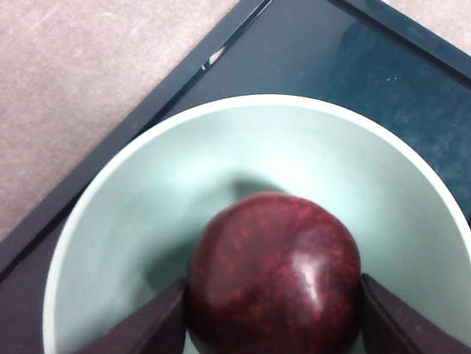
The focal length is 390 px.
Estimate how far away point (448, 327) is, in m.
0.116
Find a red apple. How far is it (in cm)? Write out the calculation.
Position in the image: (275, 268)
Endpoints: (189, 286), (358, 290)
Size in the image = √((358 - 189)² + (290 - 286)²) = 169 px
Physical size ≈ 4.7 cm
Distance from the camera = focal length × physical size / size in the image = 390 × 4.7 / 169 = 10.8 cm
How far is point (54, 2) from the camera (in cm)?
20.9
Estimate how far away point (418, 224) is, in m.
0.129
